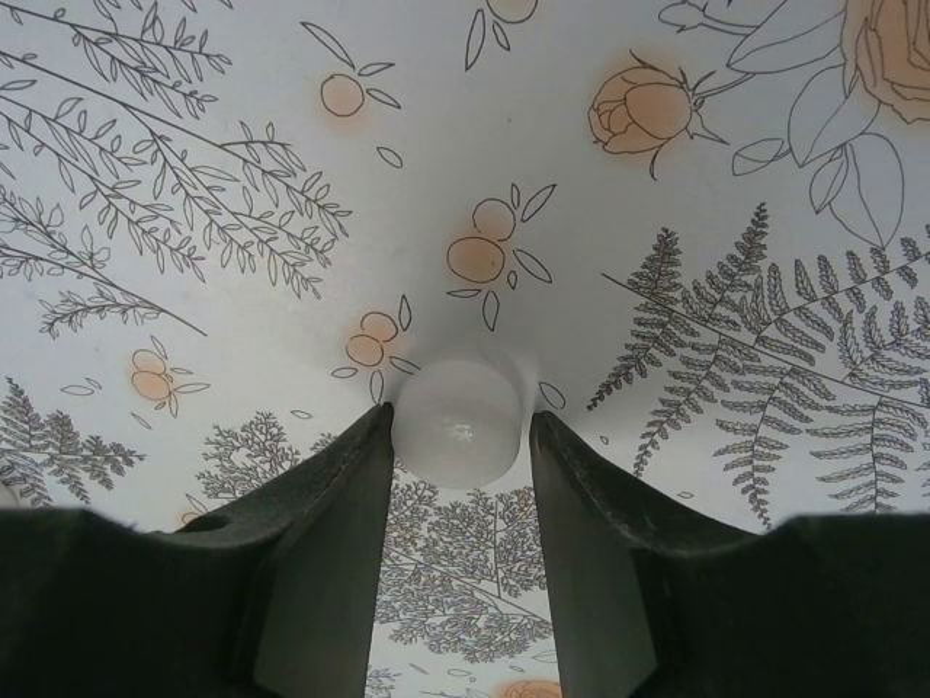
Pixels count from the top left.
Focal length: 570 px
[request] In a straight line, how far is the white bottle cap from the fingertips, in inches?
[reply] 0.5
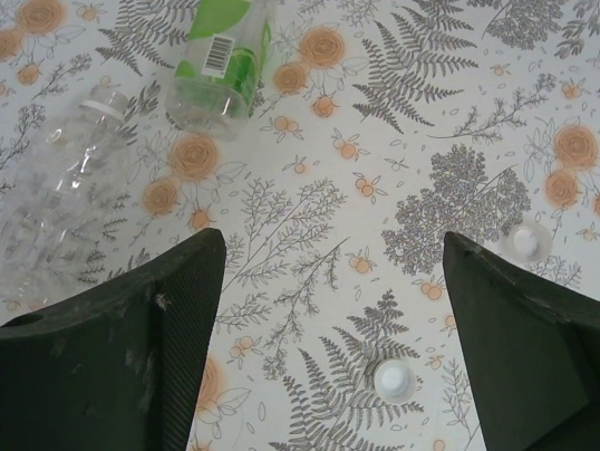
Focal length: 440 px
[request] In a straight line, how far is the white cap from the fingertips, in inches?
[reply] 8.7
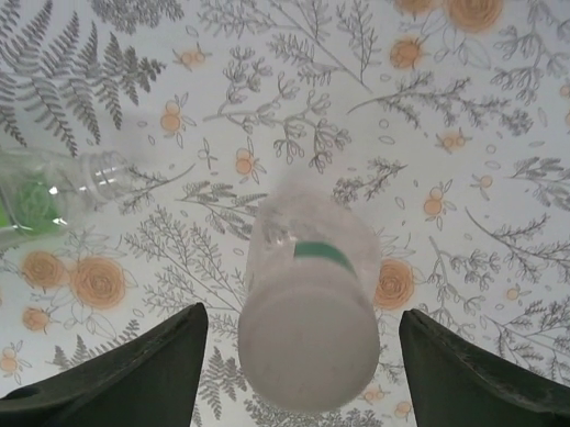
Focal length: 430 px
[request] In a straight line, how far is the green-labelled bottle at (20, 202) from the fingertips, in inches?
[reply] 8.0
